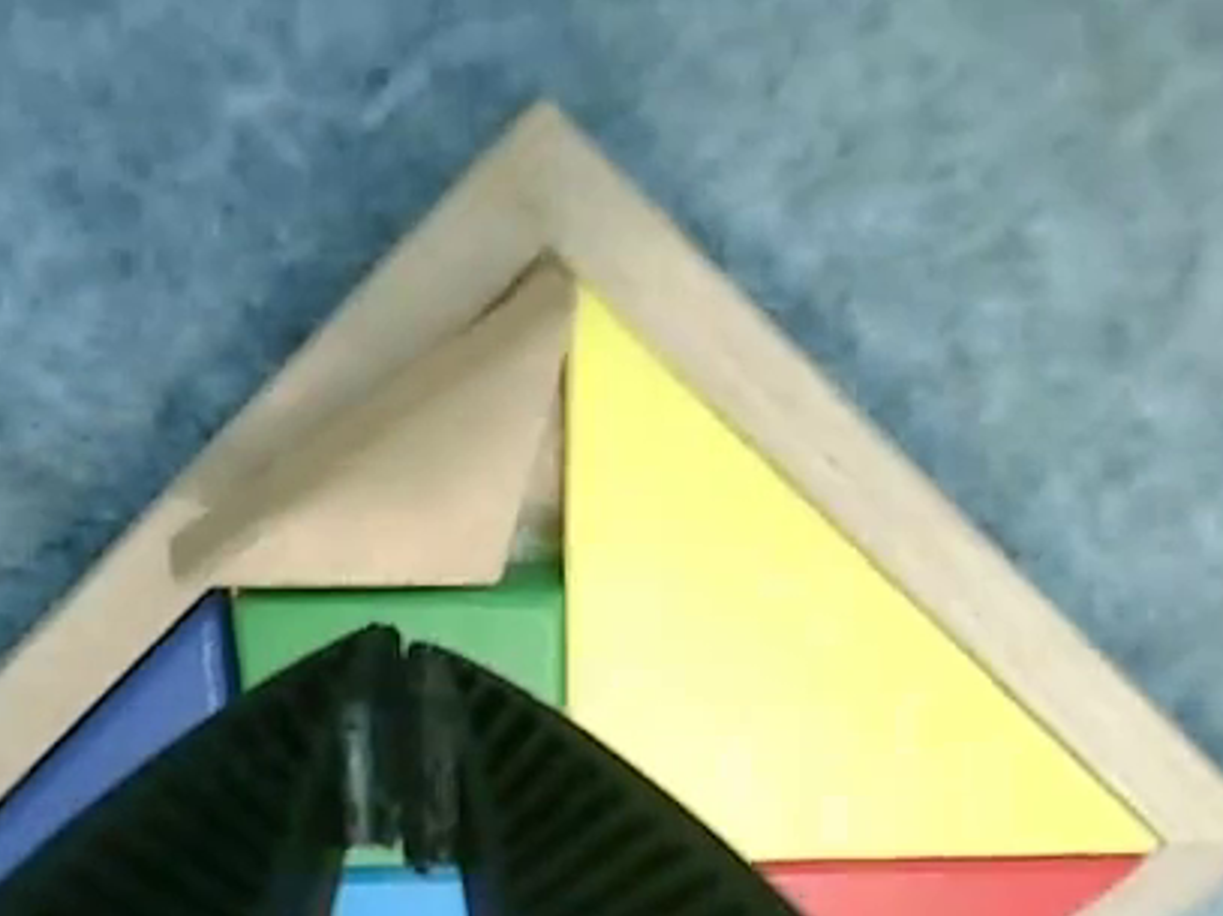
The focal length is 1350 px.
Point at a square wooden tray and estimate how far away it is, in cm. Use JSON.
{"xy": [884, 491], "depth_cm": 14.1}
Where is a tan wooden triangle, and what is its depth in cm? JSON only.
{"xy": [419, 464], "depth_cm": 14.1}
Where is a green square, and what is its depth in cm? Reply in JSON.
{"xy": [479, 626], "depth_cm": 14.6}
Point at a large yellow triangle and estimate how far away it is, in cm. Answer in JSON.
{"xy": [734, 602], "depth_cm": 14.5}
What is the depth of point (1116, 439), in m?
0.148
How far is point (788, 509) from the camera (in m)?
0.142
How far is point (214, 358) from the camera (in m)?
0.145
